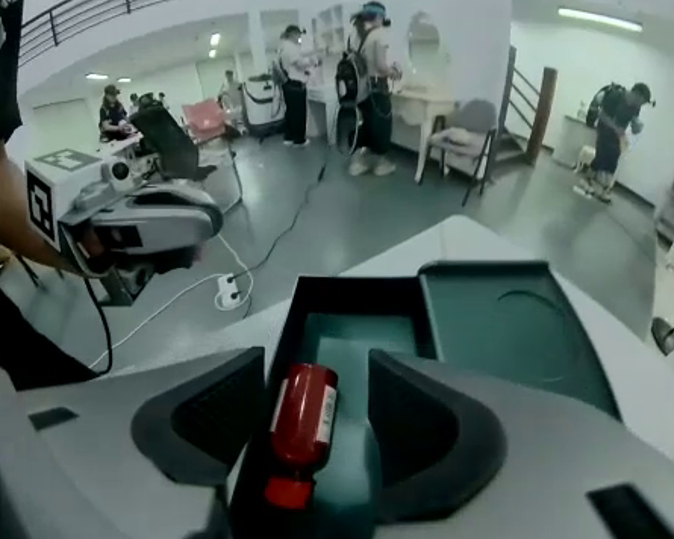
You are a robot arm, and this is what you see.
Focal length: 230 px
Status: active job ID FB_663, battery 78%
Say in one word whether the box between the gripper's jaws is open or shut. Open
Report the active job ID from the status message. The active job ID is FB_663.
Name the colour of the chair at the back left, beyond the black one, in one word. Pink
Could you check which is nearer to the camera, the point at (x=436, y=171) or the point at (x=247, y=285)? the point at (x=247, y=285)
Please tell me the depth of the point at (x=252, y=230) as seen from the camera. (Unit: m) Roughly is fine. 1.6 m
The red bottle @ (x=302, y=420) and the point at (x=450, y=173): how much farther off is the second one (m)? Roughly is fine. 2.0 m
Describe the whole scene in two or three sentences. A gripper's two dark-padded jaws are held over a box containing a bottle, on a white surface. Another hand-held gripper with black-and-white square markers is on the left. Behind them is a large room with a grey floor, where several people, some wearing backpacks, stand near tables and chairs.
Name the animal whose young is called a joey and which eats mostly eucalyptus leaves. The koala
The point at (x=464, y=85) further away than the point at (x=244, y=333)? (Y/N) Y
